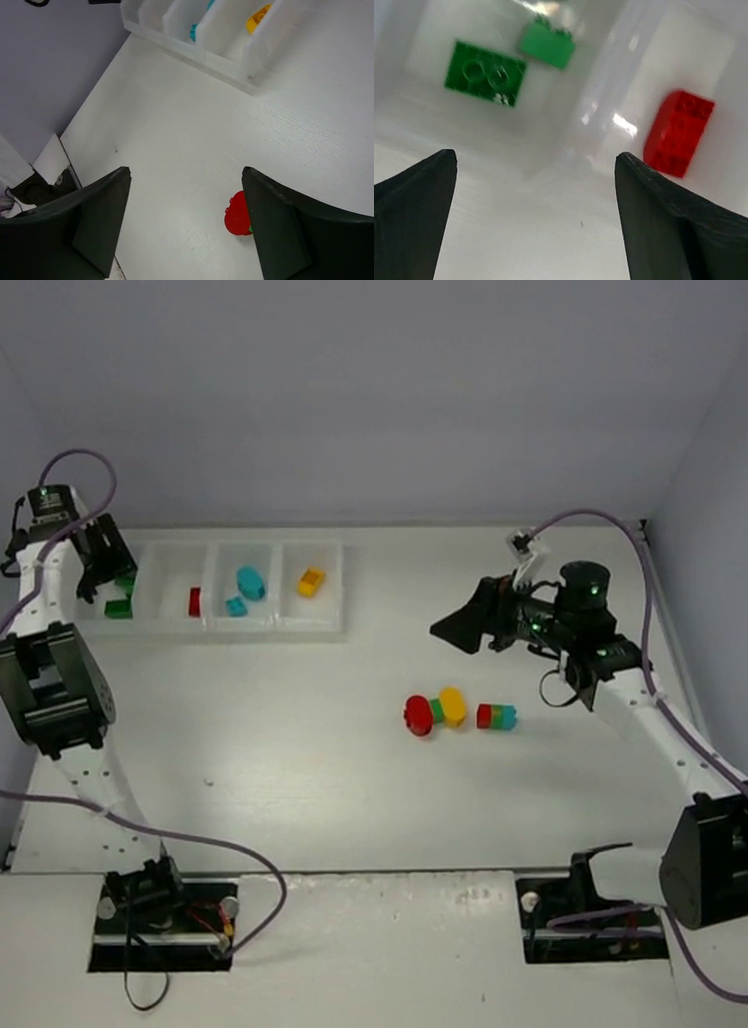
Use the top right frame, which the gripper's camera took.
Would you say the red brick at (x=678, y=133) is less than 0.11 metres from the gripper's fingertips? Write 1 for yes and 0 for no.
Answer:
0
